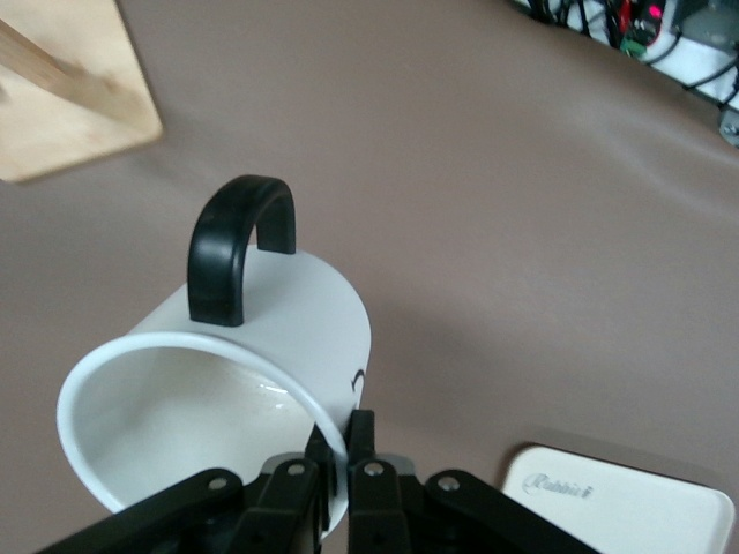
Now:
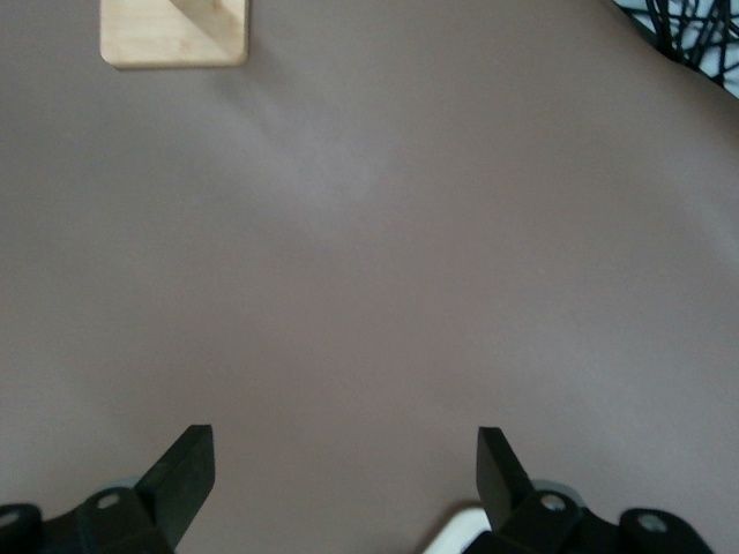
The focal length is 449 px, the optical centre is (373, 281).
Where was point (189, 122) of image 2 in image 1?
[128, 213]
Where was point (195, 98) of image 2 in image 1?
[124, 187]
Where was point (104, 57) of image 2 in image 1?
[2, 176]
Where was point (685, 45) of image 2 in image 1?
[552, 8]
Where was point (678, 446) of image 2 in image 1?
[648, 331]
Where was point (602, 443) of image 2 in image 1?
[596, 353]
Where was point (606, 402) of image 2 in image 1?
[588, 320]
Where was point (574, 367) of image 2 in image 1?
[556, 303]
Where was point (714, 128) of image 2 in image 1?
[594, 72]
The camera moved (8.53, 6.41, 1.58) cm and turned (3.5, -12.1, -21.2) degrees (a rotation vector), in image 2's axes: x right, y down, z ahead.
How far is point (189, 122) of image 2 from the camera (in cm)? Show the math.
Match in image 1: (128, 213)
Lens distortion: small
Corrected for the turn = (128, 213) rotated by (-3.5, 12.1, 21.2) degrees = (272, 185)
Disparity in x = 272 - 189 = 83 px
Pixels from centre = 272 - 373 = -101 px
Depth = (focal length * move right - pixels from centre * move ahead) / disparity = (449 * 8.53 - (-101) * 1.58) / 83 = (3829.97 - (-159.58)) / 83 = 3989.55 / 83 = 48.1 cm
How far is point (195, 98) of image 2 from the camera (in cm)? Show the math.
Match in image 1: (124, 187)
Lens distortion: small
Corrected for the turn = (124, 187) rotated by (-3.5, 12.1, 21.2) degrees = (277, 162)
Disparity in x = 277 - 195 = 82 px
Pixels from centre = 277 - 373 = -96 px
Depth = (focal length * move right - pixels from centre * move ahead) / disparity = (449 * 8.53 - (-96) * 1.58) / 82 = (3829.97 - (-151.68)) / 82 = 3981.65 / 82 = 48.6 cm
